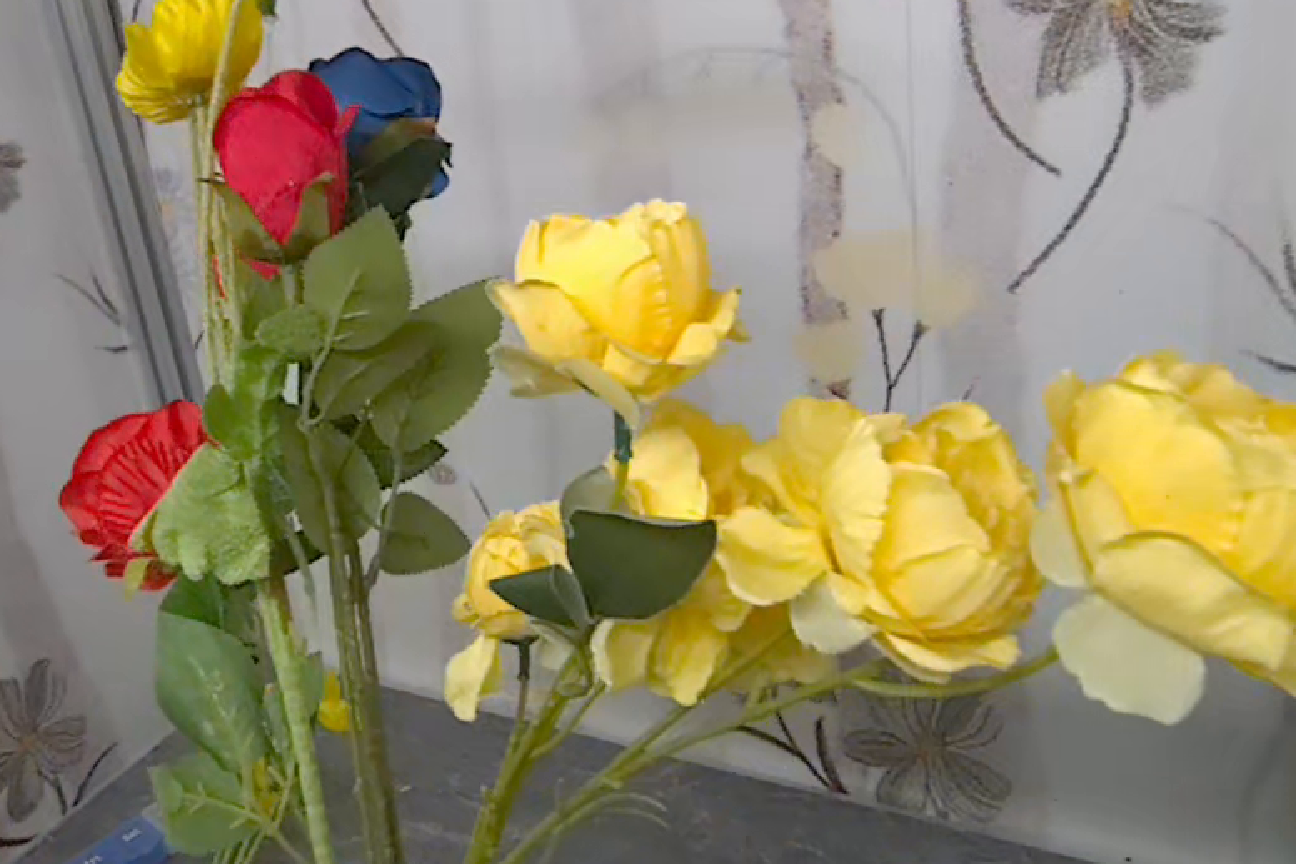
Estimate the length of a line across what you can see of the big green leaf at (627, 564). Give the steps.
Real span ≈ 3.0 cm
Edges: (571, 564), (706, 564)
Apparent span = 706 − 571 = 135 px
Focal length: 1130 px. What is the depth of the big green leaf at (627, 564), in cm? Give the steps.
Depth = focal length × real span / apparent span = 1130 × 3.0 / 135 = 25.1 cm
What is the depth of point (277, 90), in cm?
37.5
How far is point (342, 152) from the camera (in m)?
0.40
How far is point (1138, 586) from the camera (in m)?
0.19
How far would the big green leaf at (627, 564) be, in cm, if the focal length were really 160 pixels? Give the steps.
Depth = focal length × real span / apparent span = 160 × 3.0 / 135 = 3.6 cm
